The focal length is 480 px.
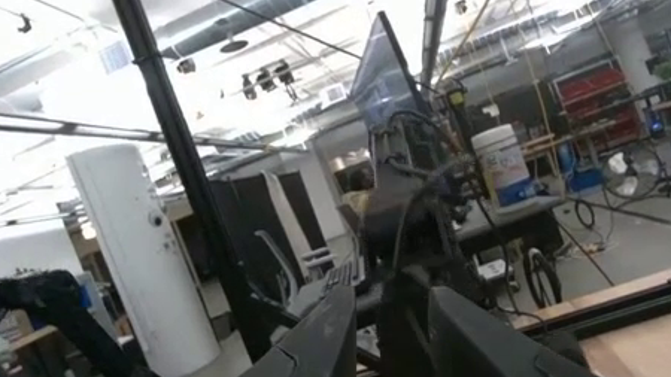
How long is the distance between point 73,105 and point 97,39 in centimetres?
66.6

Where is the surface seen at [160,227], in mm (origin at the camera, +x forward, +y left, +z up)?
(4544, 1636, -368)

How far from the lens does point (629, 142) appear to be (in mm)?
4946

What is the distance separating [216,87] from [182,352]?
2.75 meters

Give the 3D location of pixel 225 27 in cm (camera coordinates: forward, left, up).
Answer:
(399.7, 87.8, 128.7)

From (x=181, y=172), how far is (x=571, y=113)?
513.2 centimetres

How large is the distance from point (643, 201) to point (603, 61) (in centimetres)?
150.7

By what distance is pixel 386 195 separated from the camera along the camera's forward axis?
476 mm

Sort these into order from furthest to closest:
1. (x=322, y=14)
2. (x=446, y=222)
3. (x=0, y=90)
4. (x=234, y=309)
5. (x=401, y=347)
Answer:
(x=322, y=14) → (x=0, y=90) → (x=234, y=309) → (x=446, y=222) → (x=401, y=347)

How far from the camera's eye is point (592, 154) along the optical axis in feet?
16.54

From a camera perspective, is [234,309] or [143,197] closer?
[234,309]

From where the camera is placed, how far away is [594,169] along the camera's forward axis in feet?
16.64

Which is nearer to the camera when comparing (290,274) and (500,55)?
(290,274)

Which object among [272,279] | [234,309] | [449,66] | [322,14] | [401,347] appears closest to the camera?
[401,347]

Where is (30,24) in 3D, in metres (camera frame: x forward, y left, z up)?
(3.660, 2.237, 1.198)

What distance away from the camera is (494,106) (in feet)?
17.14

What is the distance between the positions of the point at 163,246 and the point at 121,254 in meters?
0.36

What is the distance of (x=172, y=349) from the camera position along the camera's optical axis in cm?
436.5

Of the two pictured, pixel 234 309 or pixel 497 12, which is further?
pixel 497 12

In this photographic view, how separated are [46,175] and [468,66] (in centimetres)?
461.8

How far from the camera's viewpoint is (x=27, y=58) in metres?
3.92

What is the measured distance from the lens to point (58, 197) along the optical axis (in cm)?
518.5

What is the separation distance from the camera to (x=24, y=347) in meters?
3.64
